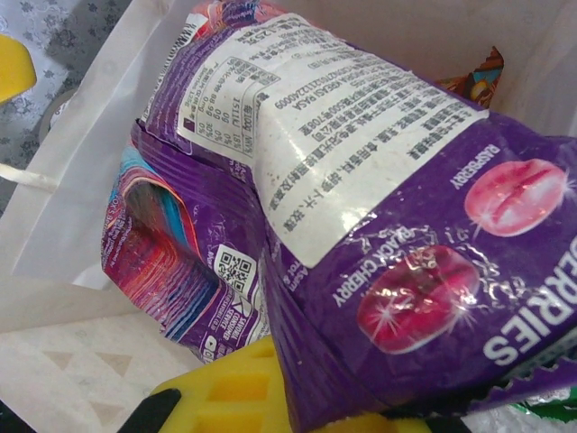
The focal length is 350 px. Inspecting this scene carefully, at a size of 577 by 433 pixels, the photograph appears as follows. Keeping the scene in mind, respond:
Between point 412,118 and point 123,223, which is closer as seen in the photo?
point 412,118

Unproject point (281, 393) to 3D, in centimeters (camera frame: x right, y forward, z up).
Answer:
(-0.1, 6.1, -3.1)

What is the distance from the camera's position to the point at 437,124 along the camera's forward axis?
6.0cm

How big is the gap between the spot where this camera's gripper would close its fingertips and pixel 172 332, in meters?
0.04

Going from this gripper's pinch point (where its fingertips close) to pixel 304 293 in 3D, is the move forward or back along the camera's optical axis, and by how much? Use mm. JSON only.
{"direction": "back", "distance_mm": 39}

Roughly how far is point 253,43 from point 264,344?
71 mm

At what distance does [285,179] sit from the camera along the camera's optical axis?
61mm

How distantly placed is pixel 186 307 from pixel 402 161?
8.1 cm

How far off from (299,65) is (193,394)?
0.221 feet

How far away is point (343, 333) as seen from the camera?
0.05 m

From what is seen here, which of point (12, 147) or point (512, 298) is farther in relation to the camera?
point (12, 147)

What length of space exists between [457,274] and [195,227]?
6.6 cm

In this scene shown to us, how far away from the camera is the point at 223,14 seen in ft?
0.31

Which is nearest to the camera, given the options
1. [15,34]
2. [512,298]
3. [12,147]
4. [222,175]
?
[512,298]

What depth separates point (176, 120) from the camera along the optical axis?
3.48 inches

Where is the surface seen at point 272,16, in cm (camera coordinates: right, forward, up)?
(-0.4, 9.0, 5.2)

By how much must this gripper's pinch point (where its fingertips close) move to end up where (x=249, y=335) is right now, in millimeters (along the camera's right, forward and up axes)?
(-12, 4, 3)

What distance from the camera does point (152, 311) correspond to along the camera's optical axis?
0.378 feet

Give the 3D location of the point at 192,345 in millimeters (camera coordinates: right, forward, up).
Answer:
(-30, 108, -40)

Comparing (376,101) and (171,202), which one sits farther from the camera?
(171,202)

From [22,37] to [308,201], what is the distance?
589 mm

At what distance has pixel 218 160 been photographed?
0.272ft

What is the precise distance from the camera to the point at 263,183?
0.215 ft

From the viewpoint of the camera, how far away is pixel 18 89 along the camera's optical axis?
0.12m

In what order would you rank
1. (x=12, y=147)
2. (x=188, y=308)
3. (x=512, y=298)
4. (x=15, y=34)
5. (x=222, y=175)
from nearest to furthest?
(x=512, y=298) < (x=222, y=175) < (x=188, y=308) < (x=15, y=34) < (x=12, y=147)

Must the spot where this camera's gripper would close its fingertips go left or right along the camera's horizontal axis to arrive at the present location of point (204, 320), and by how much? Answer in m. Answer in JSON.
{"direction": "left", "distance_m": 0.027}

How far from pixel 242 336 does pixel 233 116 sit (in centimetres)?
6.0
